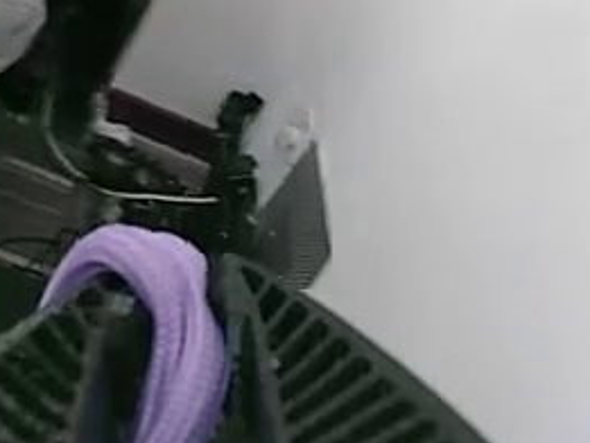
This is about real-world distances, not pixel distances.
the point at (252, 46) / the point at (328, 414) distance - 2.29 metres
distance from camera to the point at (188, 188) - 2.22 metres
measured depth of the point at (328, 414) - 0.10 metres
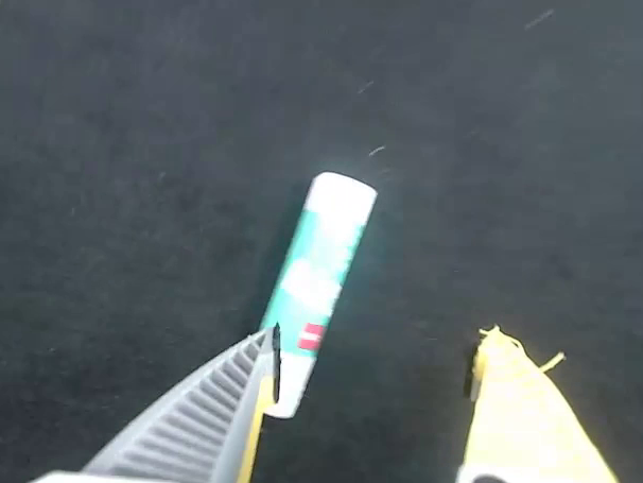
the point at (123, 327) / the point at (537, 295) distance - 0.16 metres
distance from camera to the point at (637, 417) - 0.22 metres
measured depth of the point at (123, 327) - 0.17 metres
